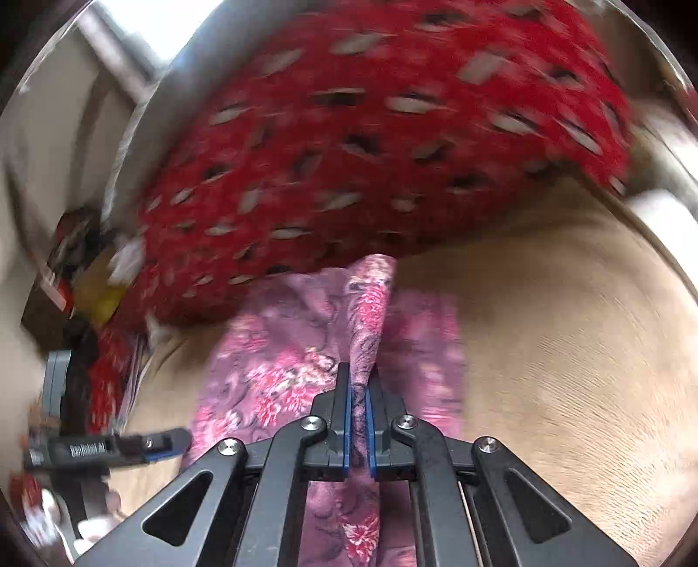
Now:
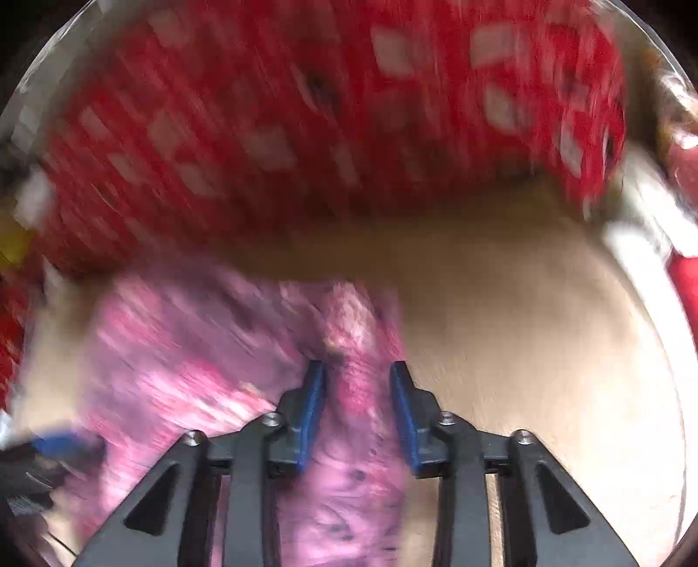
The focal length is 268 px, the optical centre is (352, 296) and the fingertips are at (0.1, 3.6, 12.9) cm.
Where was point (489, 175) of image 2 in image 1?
[519, 175]
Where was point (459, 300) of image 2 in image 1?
[503, 288]
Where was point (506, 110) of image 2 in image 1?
[512, 113]
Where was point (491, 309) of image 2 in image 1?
[530, 290]
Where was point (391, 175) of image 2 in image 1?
[436, 196]
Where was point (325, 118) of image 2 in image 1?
[369, 161]
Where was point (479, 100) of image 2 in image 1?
[487, 113]
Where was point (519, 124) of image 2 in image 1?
[527, 121]
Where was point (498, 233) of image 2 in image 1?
[534, 225]
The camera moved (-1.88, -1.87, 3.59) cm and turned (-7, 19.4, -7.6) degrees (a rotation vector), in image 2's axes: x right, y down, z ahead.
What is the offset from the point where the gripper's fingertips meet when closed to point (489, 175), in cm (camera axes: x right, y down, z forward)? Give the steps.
In image 1: (519, 175)
Lens distortion: too large to triangulate
Estimated depth ≈ 19.6 cm
Right of the camera ≈ 12.0 cm
Down from the camera ≈ -10.7 cm
From the fingertips = (right, down, depth) − fingertips = (12.0, -10.7, 19.6) − (0.1, 3.6, 12.9) = (11.9, -14.3, 6.7) cm
Would closing now pinch that exact spot? no
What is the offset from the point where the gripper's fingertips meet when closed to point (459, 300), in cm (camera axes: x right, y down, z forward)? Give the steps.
In image 1: (503, 288)
Lens distortion: too large to triangulate
Estimated depth ≈ 14.6 cm
Right of the camera ≈ 6.2 cm
Down from the camera ≈ 0.3 cm
From the fingertips = (right, down, depth) − fingertips = (6.2, 0.3, 14.6) − (0.1, 3.6, 12.9) = (6.1, -3.3, 1.7) cm
Would closing now pinch that exact spot? no
